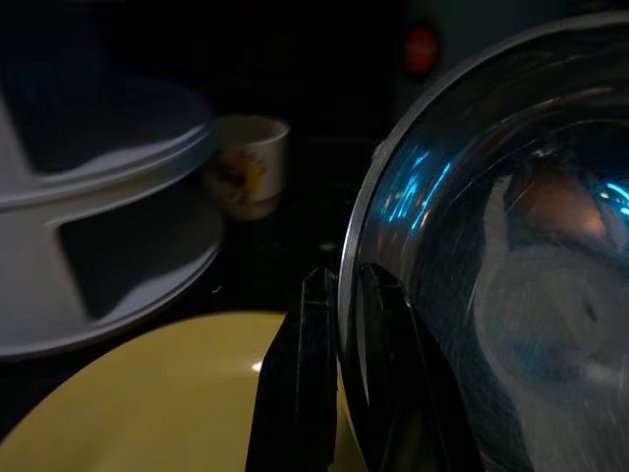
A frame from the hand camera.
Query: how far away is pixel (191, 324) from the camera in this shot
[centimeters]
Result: 25.9
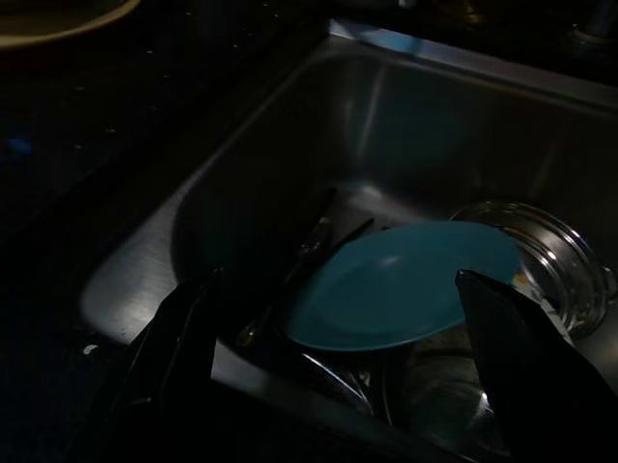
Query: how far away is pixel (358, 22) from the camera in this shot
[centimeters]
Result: 40.6
